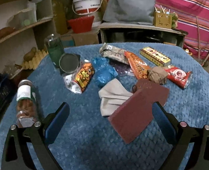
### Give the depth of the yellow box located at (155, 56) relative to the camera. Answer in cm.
31.5

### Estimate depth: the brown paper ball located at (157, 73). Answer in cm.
22.1

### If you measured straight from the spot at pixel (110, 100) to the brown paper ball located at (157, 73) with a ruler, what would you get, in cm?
13.2

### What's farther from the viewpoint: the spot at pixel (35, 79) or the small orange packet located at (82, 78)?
spot at pixel (35, 79)

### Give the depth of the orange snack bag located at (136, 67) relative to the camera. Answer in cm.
27.9

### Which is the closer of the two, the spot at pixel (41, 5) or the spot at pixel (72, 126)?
spot at pixel (72, 126)

